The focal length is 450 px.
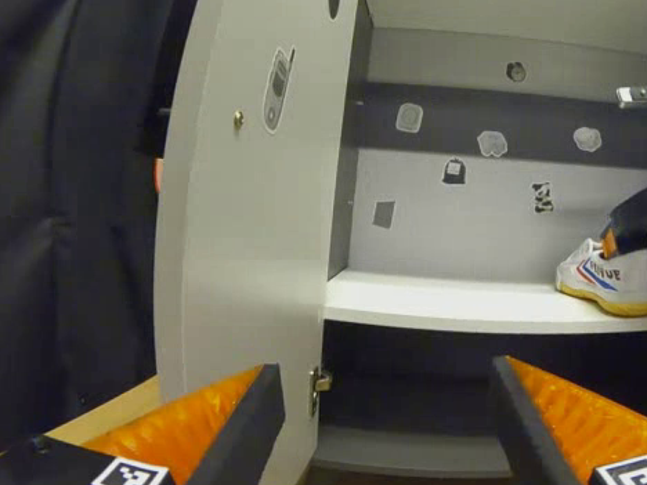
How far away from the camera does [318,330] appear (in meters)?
0.418

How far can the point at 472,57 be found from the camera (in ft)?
2.104

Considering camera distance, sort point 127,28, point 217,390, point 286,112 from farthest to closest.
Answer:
point 127,28 → point 286,112 → point 217,390

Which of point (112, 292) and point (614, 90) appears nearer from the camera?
point (614, 90)

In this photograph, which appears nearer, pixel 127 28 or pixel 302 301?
pixel 302 301

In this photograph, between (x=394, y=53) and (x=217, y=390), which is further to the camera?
(x=394, y=53)

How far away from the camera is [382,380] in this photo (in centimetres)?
65.0

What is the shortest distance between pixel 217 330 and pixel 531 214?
1.939ft

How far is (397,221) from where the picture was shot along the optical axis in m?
0.701

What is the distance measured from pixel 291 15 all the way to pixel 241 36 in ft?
0.242

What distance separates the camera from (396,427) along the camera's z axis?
502mm

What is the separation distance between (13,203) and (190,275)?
2.761 ft

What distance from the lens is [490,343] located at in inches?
25.44

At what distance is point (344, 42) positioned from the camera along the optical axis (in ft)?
1.245

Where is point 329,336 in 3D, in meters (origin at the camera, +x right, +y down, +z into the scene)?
(0.005, 0.119, 0.480)

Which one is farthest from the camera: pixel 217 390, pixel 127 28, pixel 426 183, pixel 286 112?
pixel 127 28

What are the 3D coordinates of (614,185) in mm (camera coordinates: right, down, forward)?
(475, -88, 607)

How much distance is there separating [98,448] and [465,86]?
719 mm

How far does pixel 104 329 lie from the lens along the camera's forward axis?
95.4 centimetres

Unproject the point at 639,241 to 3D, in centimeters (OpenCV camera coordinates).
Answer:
(30.6, 1.2, 35.5)

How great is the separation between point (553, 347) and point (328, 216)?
1.546 ft

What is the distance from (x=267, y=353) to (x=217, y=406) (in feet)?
0.492

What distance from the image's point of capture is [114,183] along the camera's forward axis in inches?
36.62
